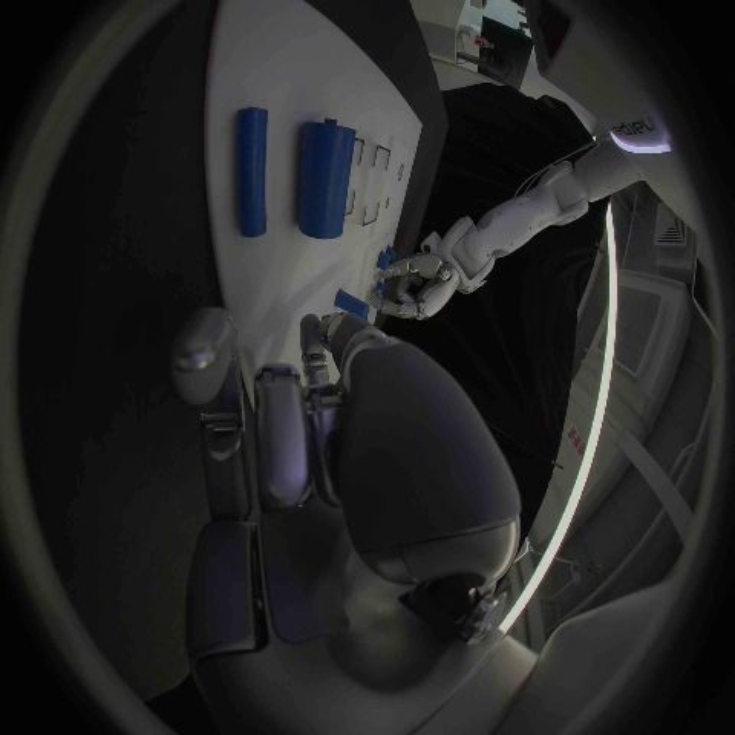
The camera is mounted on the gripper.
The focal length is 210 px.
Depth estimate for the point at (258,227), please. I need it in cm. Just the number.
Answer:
8.4
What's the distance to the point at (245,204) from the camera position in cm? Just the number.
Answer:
7.4
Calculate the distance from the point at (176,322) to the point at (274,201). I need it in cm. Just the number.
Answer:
7.7
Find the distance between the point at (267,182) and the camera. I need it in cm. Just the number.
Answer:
8.9
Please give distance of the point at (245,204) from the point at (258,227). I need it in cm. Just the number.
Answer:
1.1
